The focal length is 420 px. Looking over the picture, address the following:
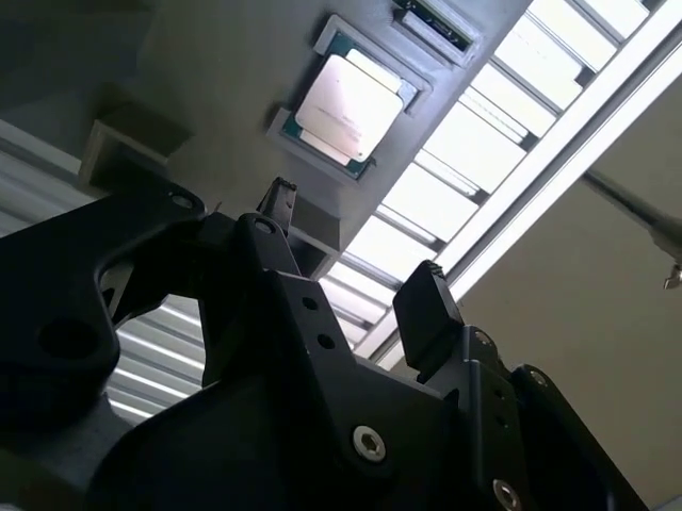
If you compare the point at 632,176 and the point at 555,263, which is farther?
the point at 555,263

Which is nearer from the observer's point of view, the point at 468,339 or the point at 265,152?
the point at 468,339

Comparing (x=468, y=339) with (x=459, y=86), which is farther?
(x=459, y=86)

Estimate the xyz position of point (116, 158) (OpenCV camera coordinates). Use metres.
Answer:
(-0.117, -0.051, 0.220)

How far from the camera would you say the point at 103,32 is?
19.7 centimetres

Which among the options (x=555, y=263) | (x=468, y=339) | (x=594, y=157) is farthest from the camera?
(x=555, y=263)

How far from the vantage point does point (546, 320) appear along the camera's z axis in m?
1.34

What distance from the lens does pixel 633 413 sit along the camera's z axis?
1.59m

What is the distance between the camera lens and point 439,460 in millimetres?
74

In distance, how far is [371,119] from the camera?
206mm

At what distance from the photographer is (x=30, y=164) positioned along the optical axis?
23.6cm

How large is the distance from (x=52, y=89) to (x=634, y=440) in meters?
2.17

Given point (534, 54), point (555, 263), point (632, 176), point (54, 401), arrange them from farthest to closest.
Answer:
point (555, 263) → point (632, 176) → point (534, 54) → point (54, 401)

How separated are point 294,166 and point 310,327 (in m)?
0.17

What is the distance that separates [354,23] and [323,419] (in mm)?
189

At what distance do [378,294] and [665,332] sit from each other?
1.52 metres

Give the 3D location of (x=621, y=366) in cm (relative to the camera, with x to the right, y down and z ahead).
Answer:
(97.8, 39.0, 145.0)

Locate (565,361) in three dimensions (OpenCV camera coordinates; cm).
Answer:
(77.4, 36.8, 143.8)

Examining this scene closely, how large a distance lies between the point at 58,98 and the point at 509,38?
229 millimetres

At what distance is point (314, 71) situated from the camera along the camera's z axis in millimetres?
207

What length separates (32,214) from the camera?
0.832 feet

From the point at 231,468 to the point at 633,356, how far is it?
173.3 centimetres

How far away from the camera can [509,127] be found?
230mm
